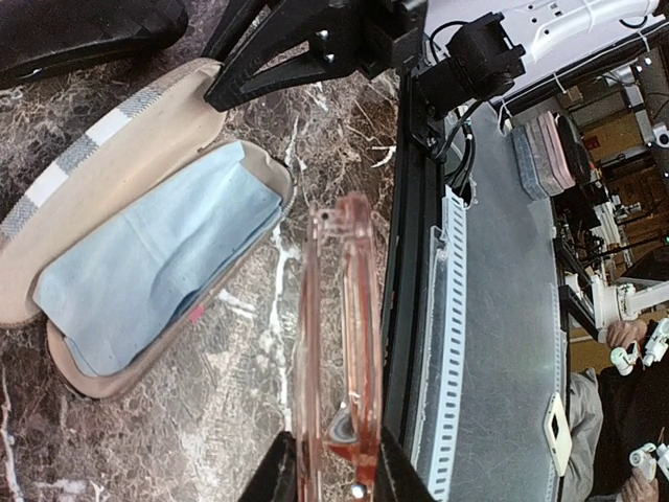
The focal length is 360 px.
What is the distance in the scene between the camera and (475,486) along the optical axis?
1.027 feet

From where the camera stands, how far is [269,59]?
0.147m

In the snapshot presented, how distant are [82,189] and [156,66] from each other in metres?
0.151

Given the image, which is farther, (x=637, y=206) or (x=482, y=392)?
(x=637, y=206)

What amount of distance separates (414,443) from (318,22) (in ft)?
1.020

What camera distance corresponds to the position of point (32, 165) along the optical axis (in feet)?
0.504

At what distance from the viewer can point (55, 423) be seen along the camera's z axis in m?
0.132

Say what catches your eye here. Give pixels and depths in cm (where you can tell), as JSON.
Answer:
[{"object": "folded reddish-brown translucent sunglasses", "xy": [338, 334]}, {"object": "open brown-and-beige striped case", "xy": [136, 120], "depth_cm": 12.2}, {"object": "pale blue cleaning cloth", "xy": [157, 271], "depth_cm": 16.8}, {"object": "dark veined marble table", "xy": [240, 419], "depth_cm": 19.7}]

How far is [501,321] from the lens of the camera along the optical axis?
0.421 metres

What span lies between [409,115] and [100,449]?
0.424m

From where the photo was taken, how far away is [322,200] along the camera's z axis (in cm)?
28.4

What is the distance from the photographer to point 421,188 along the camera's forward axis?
380 mm

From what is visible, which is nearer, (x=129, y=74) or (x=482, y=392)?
(x=129, y=74)

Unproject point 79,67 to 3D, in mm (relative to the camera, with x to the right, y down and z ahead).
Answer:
(-161, -121, 175)

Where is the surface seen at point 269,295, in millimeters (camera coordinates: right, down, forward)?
(-37, 28, 233)

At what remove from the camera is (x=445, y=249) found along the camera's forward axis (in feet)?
1.203

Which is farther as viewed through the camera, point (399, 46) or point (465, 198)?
point (465, 198)

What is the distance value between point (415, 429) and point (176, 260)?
240 millimetres
